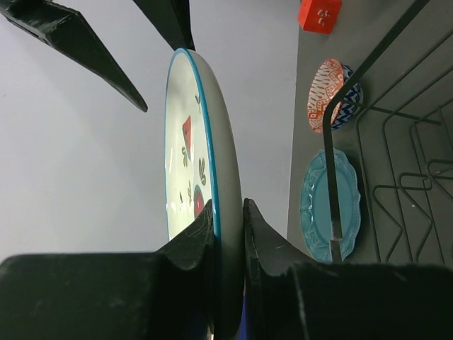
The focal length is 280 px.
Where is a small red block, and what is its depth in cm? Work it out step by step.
Position in the image: (318, 14)
Edges: (298, 17), (336, 17)
Span in pixels = 336 − 298 = 38 px
Actual span ≈ 7.4 cm
Distance = focal length × actual span ÷ span in pixels = 280 × 7.4 ÷ 38 = 54.5 cm
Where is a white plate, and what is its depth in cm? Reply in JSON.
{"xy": [202, 173], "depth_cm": 18.8}
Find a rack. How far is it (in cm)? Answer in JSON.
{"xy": [417, 183], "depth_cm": 31.5}
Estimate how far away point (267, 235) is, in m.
0.094
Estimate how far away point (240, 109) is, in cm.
70.6
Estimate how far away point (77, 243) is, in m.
0.630
